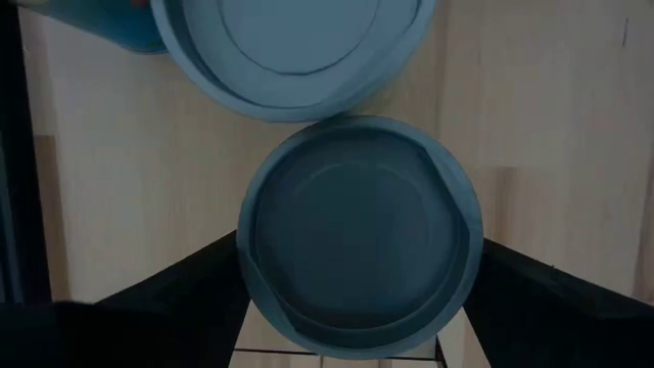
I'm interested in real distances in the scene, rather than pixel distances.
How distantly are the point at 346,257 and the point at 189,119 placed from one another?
14.0 centimetres

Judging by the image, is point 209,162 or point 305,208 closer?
point 305,208

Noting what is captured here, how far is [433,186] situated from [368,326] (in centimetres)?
4.4

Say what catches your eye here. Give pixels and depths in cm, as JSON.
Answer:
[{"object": "can", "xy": [357, 235], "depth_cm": 9.6}]

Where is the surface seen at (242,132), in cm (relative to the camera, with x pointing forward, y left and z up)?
(18.8, 4.9, 3.1)

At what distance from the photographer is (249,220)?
0.089 metres

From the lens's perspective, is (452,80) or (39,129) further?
(39,129)

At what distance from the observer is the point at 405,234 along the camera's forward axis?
0.310 feet

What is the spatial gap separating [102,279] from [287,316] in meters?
0.178

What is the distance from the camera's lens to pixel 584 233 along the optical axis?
0.590 ft

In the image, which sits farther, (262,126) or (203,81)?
(262,126)

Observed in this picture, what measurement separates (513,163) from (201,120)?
176 mm

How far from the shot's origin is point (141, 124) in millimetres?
193

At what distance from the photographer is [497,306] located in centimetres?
8.3

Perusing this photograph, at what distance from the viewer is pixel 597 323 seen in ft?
0.185

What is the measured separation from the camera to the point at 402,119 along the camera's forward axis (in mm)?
180

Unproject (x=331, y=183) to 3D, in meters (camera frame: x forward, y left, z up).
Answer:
(0.094, -0.001, 0.001)

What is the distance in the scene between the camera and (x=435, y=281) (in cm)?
9.3
